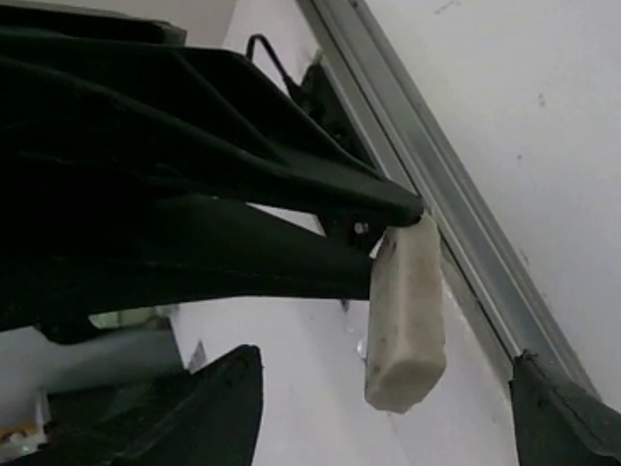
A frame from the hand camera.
In this image, the depth of the metal rail @ (439,188) is roughly 517 mm.
The point at (151,444) lies at a distance from the metal rail @ (439,188) of about 447 mm.
The point at (41,7) has a depth from the camera of 189 mm.
From the lens, the point at (446,9) is about 502 mm away.
